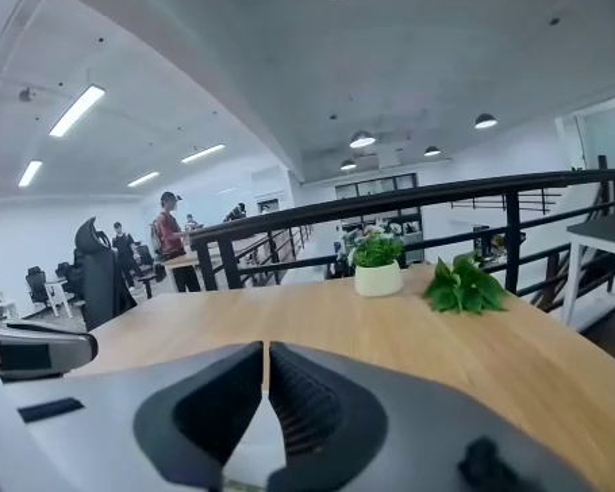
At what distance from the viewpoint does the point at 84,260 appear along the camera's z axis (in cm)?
71.1

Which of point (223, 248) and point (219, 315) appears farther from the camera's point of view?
point (223, 248)

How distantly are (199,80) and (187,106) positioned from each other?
2879 millimetres

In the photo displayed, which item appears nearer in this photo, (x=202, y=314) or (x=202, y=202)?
(x=202, y=314)

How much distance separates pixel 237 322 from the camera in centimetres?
48.5

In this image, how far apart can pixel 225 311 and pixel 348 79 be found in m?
4.285

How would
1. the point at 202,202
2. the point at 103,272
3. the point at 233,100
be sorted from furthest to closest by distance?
the point at 202,202 > the point at 233,100 > the point at 103,272

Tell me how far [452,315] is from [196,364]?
0.465 m

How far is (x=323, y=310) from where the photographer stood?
49.8 centimetres

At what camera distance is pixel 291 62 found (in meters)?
2.564

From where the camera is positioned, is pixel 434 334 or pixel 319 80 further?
pixel 319 80

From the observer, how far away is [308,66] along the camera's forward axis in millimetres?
2722

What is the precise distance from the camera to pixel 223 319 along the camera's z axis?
0.505 m

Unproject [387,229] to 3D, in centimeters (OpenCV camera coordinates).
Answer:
(22.3, -4.6, 56.7)

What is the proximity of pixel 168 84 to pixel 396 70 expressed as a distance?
13.218 feet

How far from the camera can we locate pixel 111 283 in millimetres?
616

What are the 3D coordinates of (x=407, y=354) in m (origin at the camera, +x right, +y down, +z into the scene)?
(0.166, 0.173, 0.303)

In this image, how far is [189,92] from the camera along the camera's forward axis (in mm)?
2752

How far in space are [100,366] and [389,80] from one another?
506.2cm

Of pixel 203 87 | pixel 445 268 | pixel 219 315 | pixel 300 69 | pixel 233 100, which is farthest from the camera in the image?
pixel 300 69

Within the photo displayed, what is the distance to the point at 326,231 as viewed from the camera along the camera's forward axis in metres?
6.972

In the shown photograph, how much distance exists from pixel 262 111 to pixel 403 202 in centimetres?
228.5

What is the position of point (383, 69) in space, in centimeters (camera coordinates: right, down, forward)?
(148.9, -310.3, 296.0)
